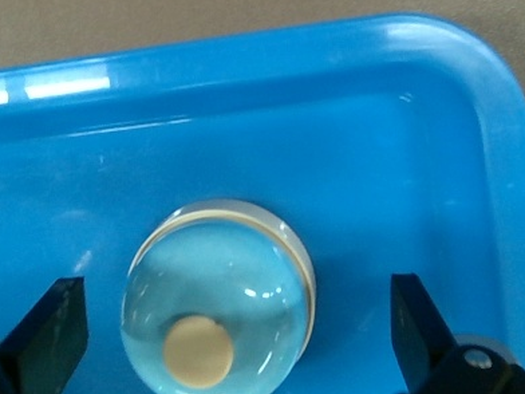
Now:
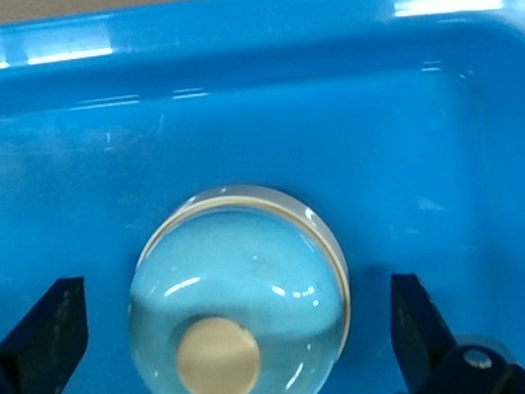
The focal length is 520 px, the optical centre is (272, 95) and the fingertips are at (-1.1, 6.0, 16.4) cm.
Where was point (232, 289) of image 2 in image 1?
[209, 291]
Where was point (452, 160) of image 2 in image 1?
[401, 171]
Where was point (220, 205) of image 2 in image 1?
[201, 218]
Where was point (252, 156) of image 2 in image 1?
[230, 173]
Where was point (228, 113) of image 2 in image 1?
[209, 136]
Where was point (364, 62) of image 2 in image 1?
[325, 90]
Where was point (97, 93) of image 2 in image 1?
[90, 122]
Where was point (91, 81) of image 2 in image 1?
[84, 113]
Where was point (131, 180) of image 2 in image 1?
[123, 196]
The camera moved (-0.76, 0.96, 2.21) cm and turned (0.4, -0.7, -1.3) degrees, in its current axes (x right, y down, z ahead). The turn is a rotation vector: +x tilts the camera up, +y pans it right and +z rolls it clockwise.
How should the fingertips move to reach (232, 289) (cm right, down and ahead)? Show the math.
Same point in image 1: (209, 291)
Lens distortion: small
With the camera's turn undone = (209, 291) rotated by (-0.4, 0.7, 1.3) degrees = (211, 293)
Shift in x = 211 - 232 = -21 px
Pixels from centre = 211 - 272 = -61 px
Depth = (focal length * move right - pixels from centre * move ahead) / shift = (520 * (-0.76) - (-61) * 2.21) / (-21) = (-395.2 - (-134.81)) / (-21) = -260.39 / (-21) = 12.4 cm
Right of the camera = (x - centre x) * depth / focal length = (232 - 272) * 12.4 / 520 = -1.0 cm
Down from the camera = (y - centre y) * depth / focal length = (289 - 95) * 12.4 / 520 = 4.6 cm
Offset = (right, down, depth) - fingertips = (-1.0, 4.6, 12.4) - (-1.1, 6.0, 16.4) = (0.1, -1.4, -4.0) cm
Would the fingertips close on that exact spot? maybe
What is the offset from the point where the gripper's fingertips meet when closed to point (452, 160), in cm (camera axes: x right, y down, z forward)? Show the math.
Same point in image 1: (401, 171)
Lens distortion: small
With the camera's turn undone = (401, 171) rotated by (-0.4, 0.7, 1.3) degrees = (406, 178)
Shift in x = 406 - 452 = -46 px
Pixels from centre = 406 - 272 = 134 px
Depth = (focal length * move right - pixels from centre * move ahead) / shift = (520 * (-0.76) - 134 * 2.21) / (-46) = (-395.2 - 296.14) / (-46) = -691.34 / (-46) = 15.0 cm
Right of the camera = (x - centre x) * depth / focal length = (452 - 272) * 15.0 / 520 = 5.2 cm
Down from the camera = (y - centre y) * depth / focal length = (160 - 95) * 15.0 / 520 = 1.9 cm
Offset = (right, down, depth) - fingertips = (5.2, 1.9, 15.0) - (-1.1, 6.0, 16.4) = (6.3, -4.1, -1.4) cm
Would the fingertips close on that exact spot? no
